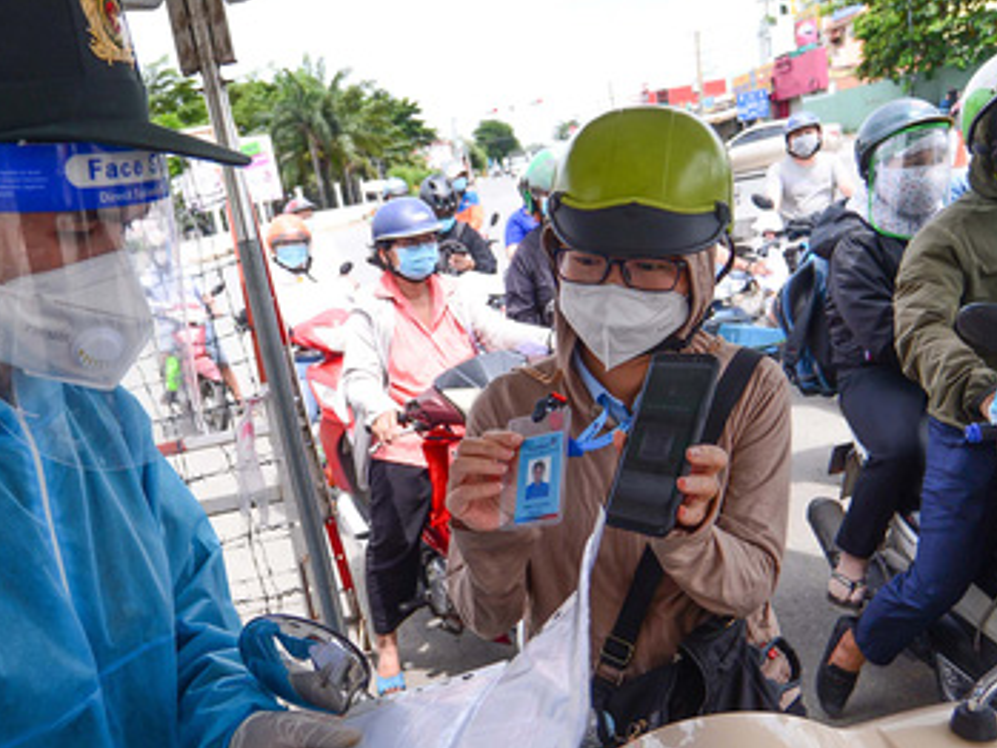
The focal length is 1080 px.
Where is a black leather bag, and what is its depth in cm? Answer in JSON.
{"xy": [707, 680], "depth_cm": 116.8}
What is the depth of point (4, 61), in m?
0.791
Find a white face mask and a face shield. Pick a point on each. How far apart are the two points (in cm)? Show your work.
White face mask: pixel (69, 321), depth ≈ 87.5 cm
Face shield: pixel (52, 281), depth ≈ 85.7 cm
Offset across the image ≈ 3.0 cm
Depth offset = 87.5 - 85.7 = 1.8 cm
Total distance = sqrt(offset across the image^2 + depth offset^2) = sqrt(3.0^2 + 1.8^2) = 3.5 cm
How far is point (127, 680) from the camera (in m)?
0.929
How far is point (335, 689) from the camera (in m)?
0.960
